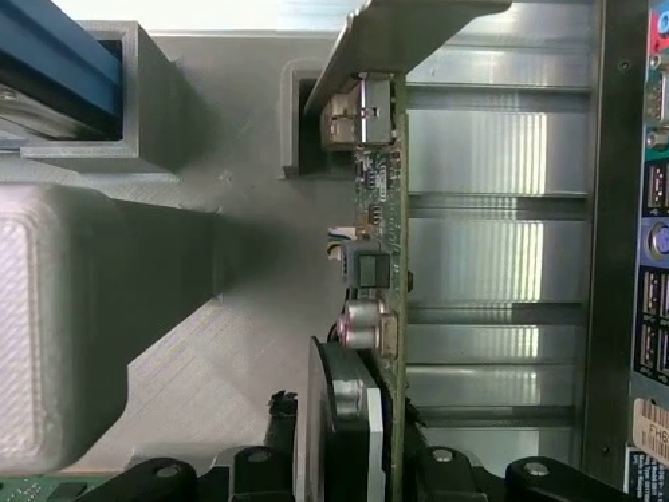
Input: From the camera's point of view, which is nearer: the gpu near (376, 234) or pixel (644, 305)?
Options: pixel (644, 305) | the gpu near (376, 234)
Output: the gpu near (376, 234)
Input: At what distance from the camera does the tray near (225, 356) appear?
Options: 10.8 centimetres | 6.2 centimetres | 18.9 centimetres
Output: 18.9 centimetres
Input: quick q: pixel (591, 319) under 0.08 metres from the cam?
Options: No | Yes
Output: No
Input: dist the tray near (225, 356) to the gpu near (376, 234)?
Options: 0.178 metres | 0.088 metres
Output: 0.088 metres
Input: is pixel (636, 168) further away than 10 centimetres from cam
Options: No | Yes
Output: Yes
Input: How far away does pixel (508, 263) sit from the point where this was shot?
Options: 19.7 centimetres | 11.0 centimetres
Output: 19.7 centimetres
